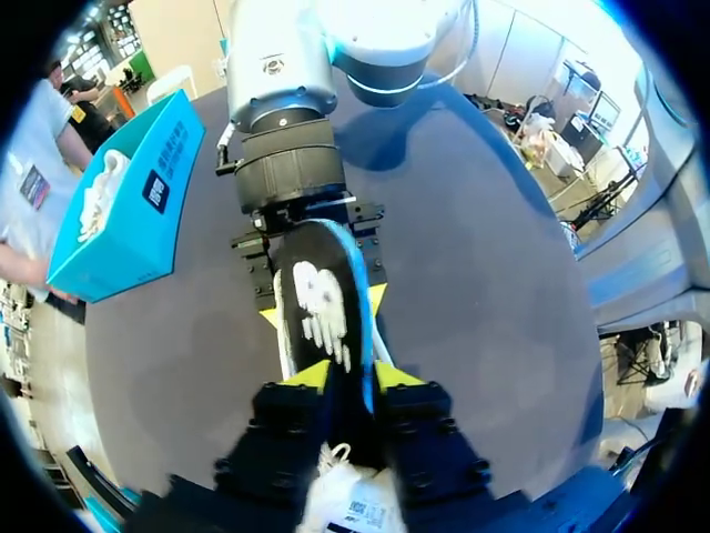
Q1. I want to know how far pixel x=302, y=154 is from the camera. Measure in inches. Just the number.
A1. 4.3

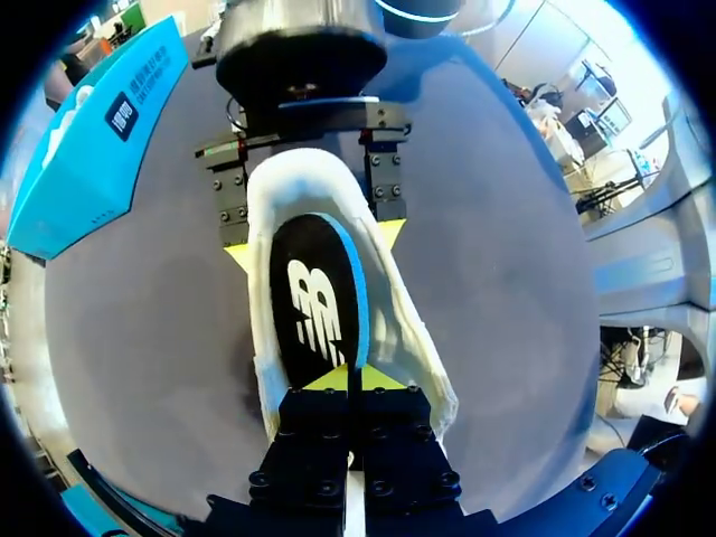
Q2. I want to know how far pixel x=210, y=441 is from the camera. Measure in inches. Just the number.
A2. 5.9

